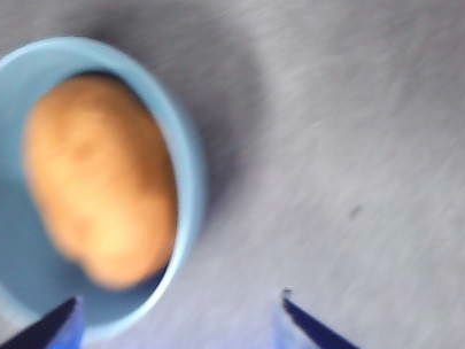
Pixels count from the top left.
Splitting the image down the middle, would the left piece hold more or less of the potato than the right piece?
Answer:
more
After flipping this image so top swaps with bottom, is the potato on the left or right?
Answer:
left
